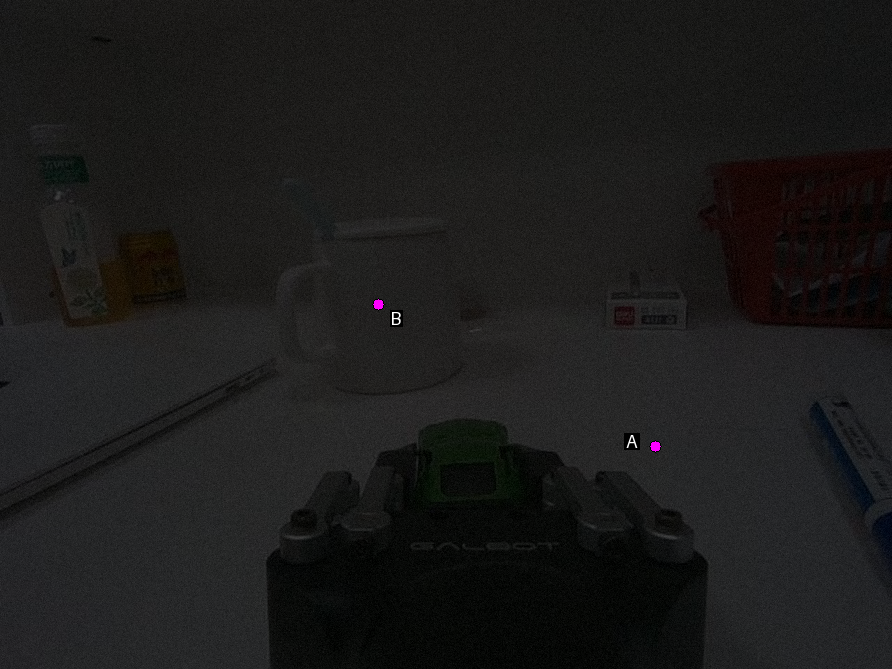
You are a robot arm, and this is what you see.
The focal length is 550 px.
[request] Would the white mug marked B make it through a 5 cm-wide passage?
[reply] No
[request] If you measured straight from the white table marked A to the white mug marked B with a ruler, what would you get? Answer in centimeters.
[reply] 15.9
